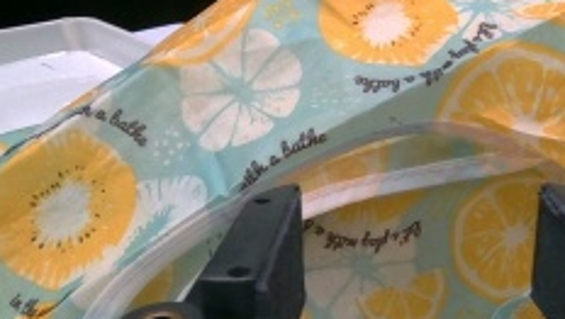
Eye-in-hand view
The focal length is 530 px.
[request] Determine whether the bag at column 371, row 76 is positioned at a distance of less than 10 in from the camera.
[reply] yep
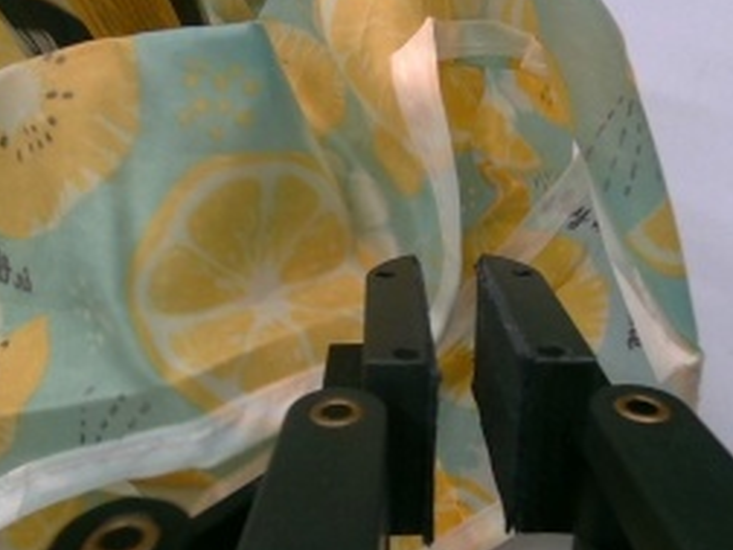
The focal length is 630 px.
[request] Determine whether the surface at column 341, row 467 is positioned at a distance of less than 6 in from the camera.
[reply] yep
